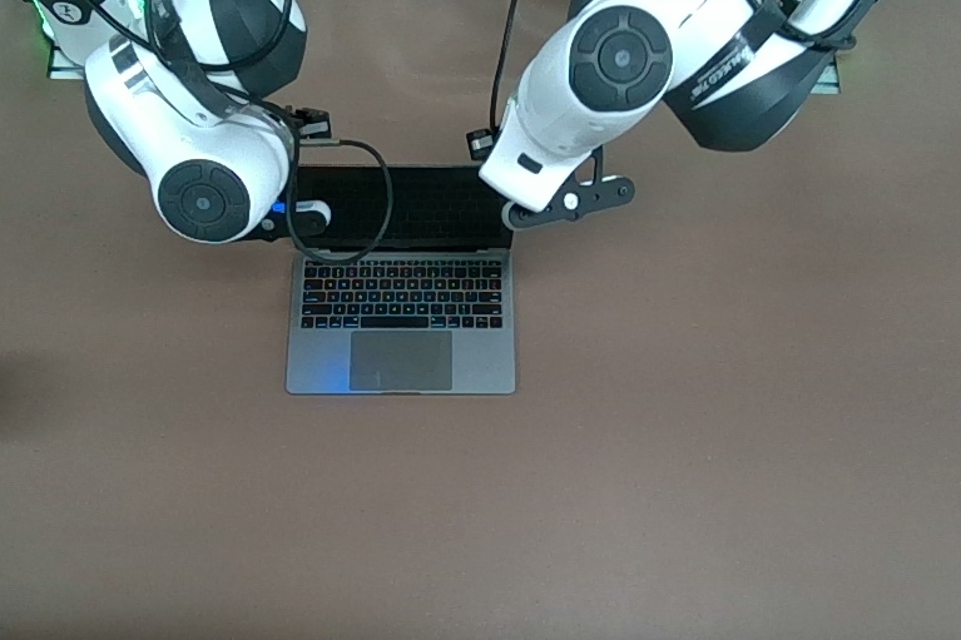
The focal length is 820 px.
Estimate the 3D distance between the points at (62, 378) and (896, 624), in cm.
111.3
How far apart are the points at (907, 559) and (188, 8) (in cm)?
101.6
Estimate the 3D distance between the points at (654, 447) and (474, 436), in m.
0.236
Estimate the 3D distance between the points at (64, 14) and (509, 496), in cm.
91.7
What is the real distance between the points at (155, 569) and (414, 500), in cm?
33.2
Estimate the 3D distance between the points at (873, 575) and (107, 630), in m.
0.949
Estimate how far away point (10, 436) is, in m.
1.074
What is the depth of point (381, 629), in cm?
99.6
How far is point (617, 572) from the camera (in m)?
1.019
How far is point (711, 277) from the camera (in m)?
1.147
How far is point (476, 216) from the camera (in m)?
1.168
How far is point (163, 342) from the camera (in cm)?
111.5
